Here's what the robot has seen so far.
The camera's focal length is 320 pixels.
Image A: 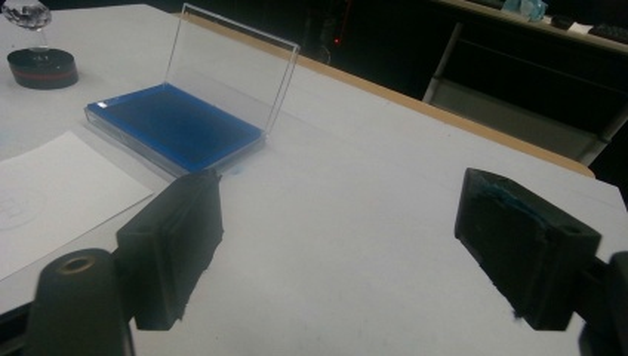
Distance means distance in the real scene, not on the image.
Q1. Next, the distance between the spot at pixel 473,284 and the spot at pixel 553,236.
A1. 175 millimetres

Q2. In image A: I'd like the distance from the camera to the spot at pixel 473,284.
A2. 220 millimetres

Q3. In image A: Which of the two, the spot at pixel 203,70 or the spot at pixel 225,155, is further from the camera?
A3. the spot at pixel 203,70

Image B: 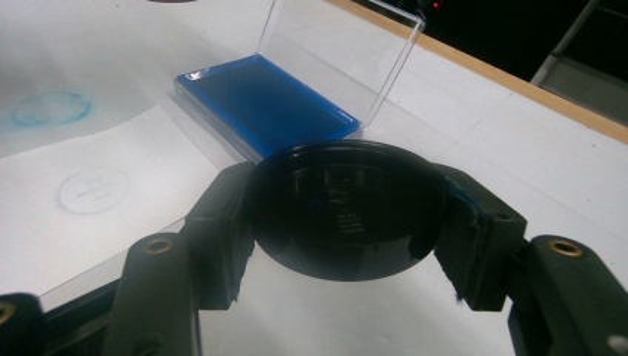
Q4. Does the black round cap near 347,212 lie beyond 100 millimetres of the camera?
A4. no

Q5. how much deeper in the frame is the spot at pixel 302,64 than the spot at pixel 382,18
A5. 59 millimetres

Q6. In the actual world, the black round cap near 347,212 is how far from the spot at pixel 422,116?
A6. 247 millimetres

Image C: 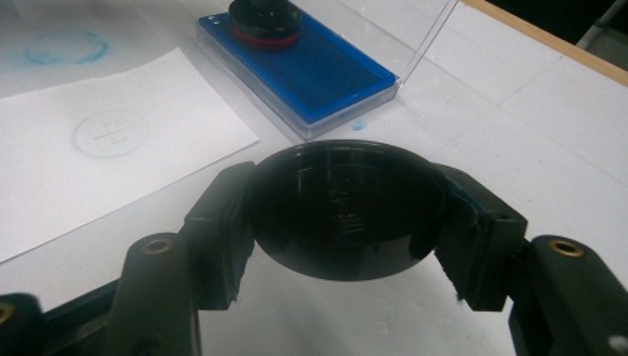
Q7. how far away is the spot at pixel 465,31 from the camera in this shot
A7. 330 millimetres

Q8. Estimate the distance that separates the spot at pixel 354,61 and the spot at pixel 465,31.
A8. 171 millimetres

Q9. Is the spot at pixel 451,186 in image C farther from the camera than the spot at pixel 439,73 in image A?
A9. no

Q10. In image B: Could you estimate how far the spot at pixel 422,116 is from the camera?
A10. 301 millimetres

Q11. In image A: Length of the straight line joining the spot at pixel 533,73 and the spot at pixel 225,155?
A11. 1608 millimetres

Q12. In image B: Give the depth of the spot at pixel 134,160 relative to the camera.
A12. 213 millimetres

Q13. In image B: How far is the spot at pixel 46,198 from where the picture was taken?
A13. 184 millimetres

